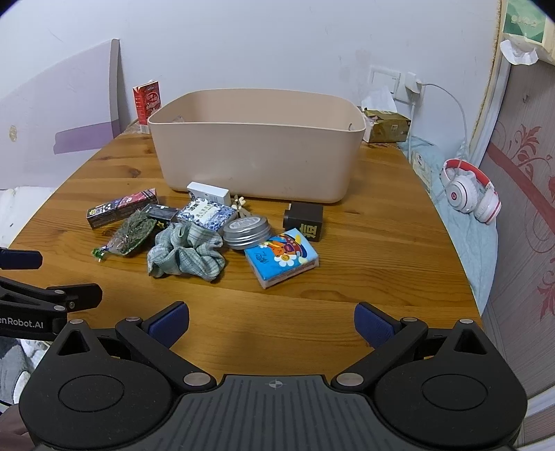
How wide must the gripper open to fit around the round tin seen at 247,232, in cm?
5.2
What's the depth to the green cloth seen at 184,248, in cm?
24.5
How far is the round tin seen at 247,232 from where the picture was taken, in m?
0.265
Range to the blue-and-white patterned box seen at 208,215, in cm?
30.2
